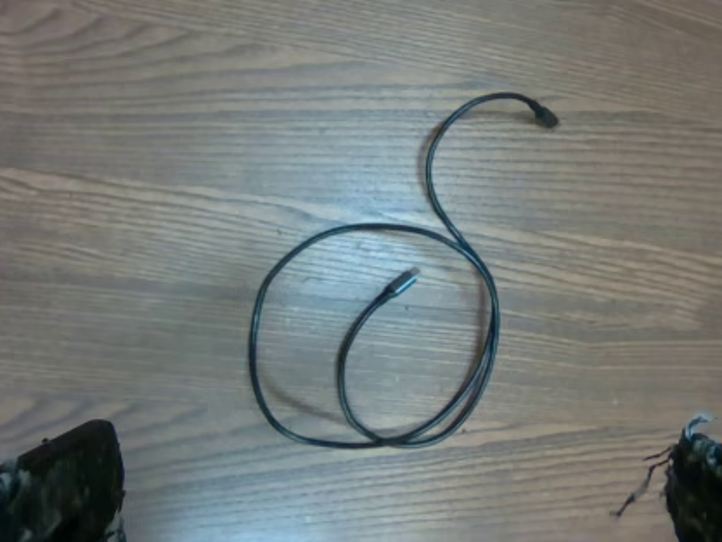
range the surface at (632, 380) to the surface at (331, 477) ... 272 mm.
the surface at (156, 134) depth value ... 433 mm.
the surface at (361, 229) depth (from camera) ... 451 mm.
